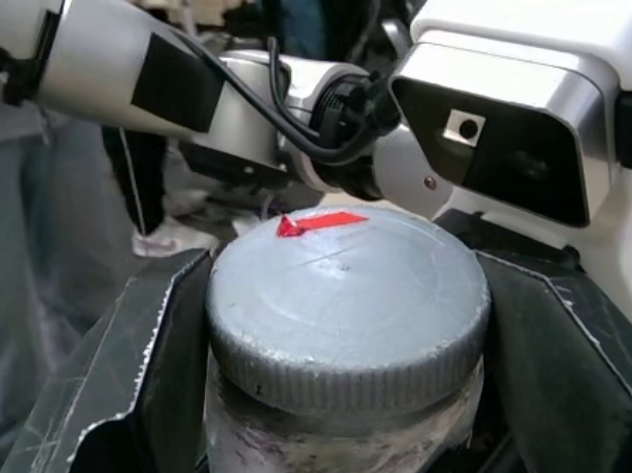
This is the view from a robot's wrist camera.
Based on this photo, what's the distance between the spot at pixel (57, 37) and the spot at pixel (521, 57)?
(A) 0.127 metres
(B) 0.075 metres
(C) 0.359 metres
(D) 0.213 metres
D
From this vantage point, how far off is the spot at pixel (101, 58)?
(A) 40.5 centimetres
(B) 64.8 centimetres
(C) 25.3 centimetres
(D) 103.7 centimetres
C
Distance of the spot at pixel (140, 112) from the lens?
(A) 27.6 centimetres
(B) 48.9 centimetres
A
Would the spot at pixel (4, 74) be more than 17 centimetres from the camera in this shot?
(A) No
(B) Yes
B
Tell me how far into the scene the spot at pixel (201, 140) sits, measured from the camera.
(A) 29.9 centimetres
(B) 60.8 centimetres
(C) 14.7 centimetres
A
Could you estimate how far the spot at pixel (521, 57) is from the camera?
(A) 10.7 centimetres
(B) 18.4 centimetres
A
